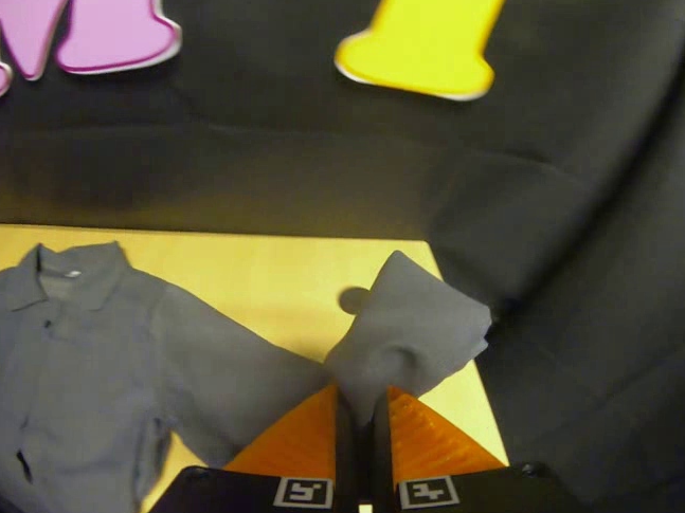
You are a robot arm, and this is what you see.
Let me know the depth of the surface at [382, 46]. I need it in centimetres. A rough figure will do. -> 23 cm
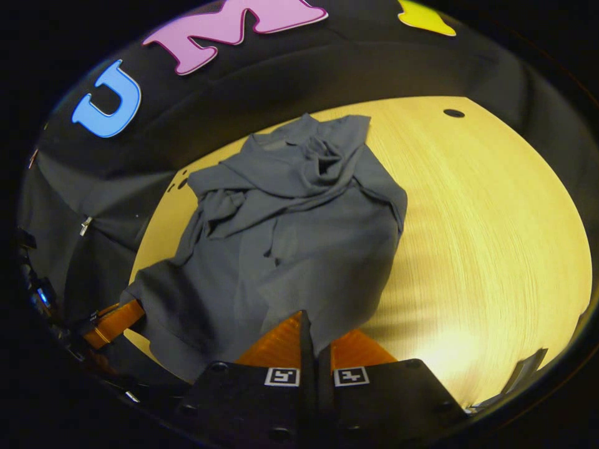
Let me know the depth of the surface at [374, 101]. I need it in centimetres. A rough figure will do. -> 42 cm
